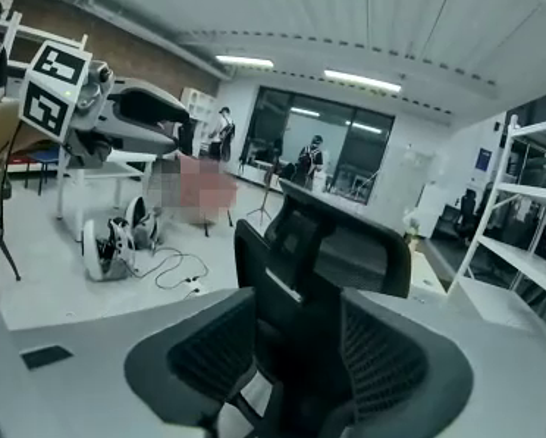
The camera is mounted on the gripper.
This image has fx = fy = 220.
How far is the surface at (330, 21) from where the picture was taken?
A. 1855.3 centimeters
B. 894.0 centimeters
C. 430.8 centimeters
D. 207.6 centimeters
D
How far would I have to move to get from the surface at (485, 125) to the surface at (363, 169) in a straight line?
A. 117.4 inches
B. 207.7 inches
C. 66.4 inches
A
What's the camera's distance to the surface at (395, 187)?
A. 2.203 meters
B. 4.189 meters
B
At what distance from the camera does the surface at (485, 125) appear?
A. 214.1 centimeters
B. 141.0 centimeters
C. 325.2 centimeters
C
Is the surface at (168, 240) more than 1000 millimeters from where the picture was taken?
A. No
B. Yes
B
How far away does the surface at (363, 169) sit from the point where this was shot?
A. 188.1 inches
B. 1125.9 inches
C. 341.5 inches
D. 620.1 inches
A
